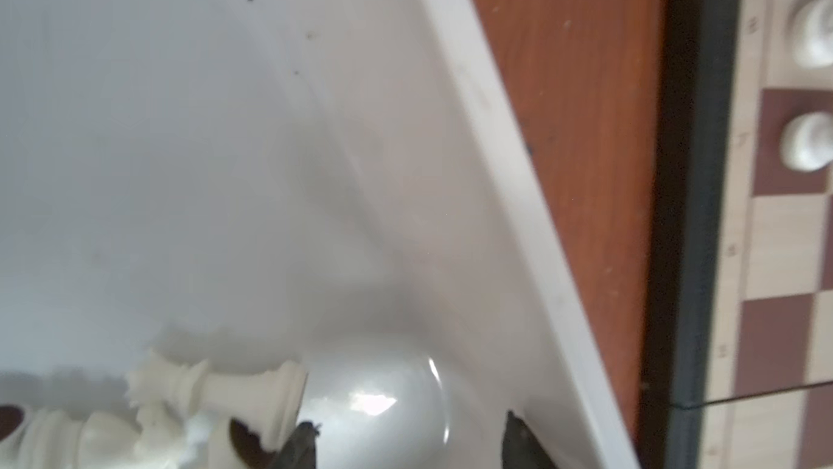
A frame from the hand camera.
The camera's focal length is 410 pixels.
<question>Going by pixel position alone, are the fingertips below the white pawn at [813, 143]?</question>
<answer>Yes</answer>
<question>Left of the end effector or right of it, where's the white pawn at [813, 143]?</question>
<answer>Right</answer>
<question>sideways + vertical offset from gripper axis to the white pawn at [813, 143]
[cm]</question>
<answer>Right by 12.3 centimetres and up by 4.8 centimetres</answer>
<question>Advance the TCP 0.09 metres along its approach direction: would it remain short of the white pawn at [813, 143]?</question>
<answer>No</answer>
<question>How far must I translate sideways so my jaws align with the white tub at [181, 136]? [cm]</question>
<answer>Left by 5.7 centimetres</answer>
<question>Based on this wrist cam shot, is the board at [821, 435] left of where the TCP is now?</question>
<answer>No</answer>
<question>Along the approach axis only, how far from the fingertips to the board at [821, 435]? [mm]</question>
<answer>34 millimetres</answer>
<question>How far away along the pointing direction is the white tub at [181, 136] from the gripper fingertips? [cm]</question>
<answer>3.9 centimetres</answer>
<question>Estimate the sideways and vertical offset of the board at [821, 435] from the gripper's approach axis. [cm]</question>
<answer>Right by 15.0 centimetres and down by 4.8 centimetres</answer>
